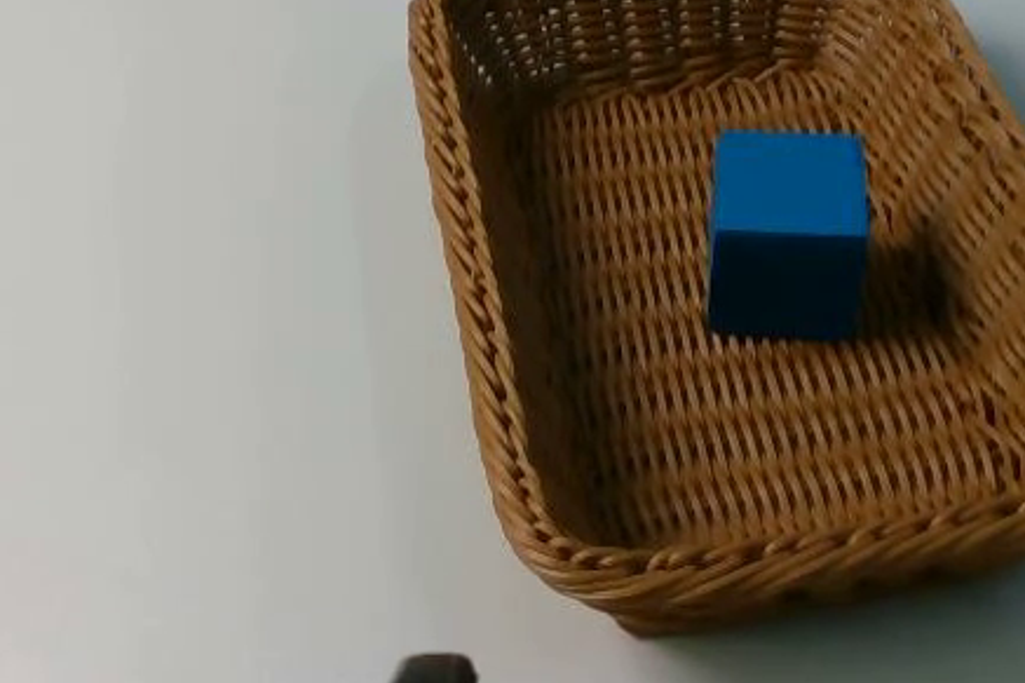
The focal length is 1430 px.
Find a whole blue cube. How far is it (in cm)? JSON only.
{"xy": [789, 217], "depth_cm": 46.8}
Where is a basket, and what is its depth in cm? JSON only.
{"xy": [690, 477], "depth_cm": 47.0}
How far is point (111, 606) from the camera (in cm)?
45.7
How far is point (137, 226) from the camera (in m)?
0.569
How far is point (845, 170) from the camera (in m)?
0.481
